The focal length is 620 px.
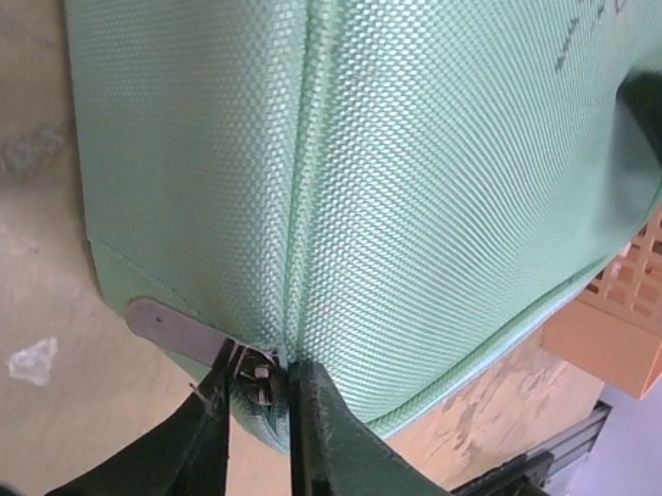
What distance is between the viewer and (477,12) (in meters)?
0.13

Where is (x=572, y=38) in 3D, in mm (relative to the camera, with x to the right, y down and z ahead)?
(62, -54, 164)

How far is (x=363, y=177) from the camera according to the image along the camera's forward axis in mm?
125

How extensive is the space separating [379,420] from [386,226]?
2.46 inches

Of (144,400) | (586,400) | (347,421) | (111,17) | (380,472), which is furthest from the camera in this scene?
(586,400)

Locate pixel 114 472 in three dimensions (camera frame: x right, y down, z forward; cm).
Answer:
(-2.9, 3.0, 8.1)

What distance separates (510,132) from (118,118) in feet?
0.32

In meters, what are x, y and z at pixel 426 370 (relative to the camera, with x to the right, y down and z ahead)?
(0.027, 0.035, 0.177)

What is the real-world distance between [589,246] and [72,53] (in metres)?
0.19

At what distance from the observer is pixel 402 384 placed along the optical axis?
17.0 cm

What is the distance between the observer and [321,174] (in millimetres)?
122

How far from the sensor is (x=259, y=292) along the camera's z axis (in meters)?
0.13

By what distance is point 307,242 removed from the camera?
12.7 centimetres

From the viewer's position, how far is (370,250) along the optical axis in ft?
0.44

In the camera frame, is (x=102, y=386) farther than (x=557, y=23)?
Yes

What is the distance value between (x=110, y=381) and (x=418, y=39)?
0.16 m

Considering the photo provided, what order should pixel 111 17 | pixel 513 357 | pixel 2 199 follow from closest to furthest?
pixel 111 17 → pixel 2 199 → pixel 513 357

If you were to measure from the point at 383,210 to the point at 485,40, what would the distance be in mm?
42

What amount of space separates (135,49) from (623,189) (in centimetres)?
18.8

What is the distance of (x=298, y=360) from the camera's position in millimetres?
139

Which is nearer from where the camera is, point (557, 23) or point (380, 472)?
point (380, 472)

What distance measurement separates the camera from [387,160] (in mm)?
127

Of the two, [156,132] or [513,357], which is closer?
[156,132]
